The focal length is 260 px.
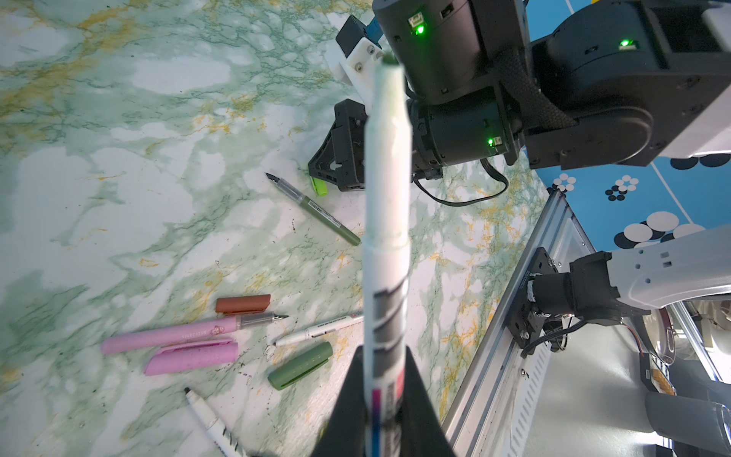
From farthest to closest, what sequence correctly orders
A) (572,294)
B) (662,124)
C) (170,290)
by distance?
1. (572,294)
2. (170,290)
3. (662,124)

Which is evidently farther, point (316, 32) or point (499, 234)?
point (499, 234)

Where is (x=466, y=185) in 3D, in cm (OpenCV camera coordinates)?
(15.1, -4.3, 45.2)

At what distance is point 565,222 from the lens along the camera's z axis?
615 mm

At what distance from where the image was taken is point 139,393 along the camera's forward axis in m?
0.181

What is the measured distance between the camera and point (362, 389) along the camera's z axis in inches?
2.83

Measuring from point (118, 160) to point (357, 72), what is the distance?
212mm

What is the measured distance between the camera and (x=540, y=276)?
0.452m

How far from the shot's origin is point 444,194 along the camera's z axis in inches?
16.26

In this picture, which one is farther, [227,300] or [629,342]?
[629,342]

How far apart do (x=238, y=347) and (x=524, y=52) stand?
0.919 ft

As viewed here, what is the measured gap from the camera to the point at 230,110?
26.9 centimetres

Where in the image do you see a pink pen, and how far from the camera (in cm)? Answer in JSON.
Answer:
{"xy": [169, 334], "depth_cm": 19.1}

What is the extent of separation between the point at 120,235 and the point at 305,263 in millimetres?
146

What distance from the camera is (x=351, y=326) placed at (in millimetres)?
276

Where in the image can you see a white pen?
(385, 206)

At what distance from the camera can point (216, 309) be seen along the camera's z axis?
0.690 ft

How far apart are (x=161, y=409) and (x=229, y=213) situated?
0.475 ft

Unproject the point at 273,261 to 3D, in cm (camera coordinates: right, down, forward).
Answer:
(-10.6, 4.6, 25.1)
